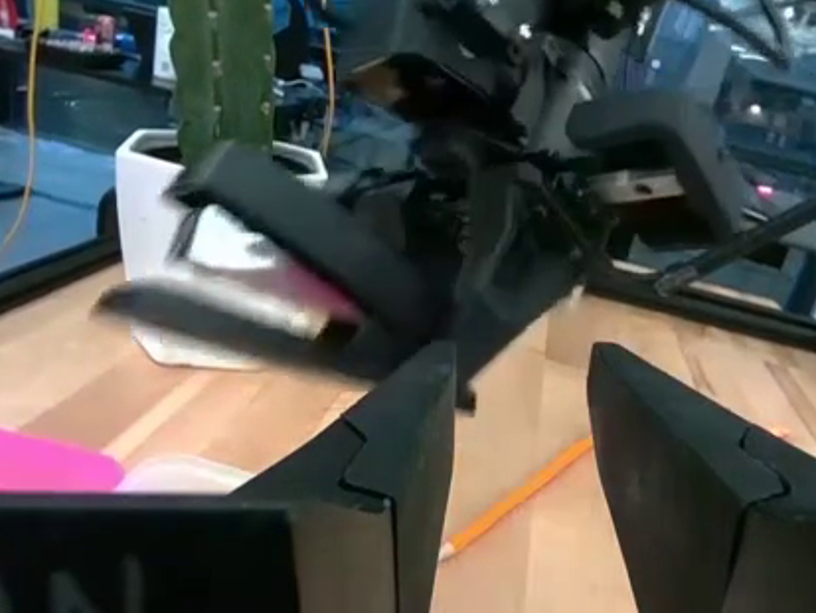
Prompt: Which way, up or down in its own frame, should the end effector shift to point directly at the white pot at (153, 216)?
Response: down

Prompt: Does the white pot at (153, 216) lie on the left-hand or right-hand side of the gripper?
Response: left

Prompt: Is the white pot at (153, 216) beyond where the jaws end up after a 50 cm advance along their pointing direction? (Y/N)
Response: N

